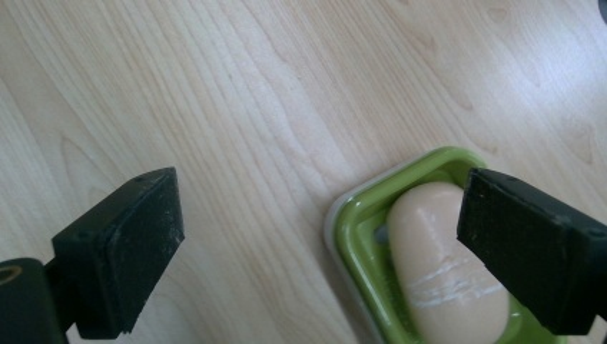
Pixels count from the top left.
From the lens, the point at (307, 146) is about 188 millimeters away.
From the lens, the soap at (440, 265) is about 158 millimeters away.
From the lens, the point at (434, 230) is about 162 millimeters away.
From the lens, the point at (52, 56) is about 168 millimeters away.
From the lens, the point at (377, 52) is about 203 millimeters away.
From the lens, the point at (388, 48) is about 204 millimeters away.
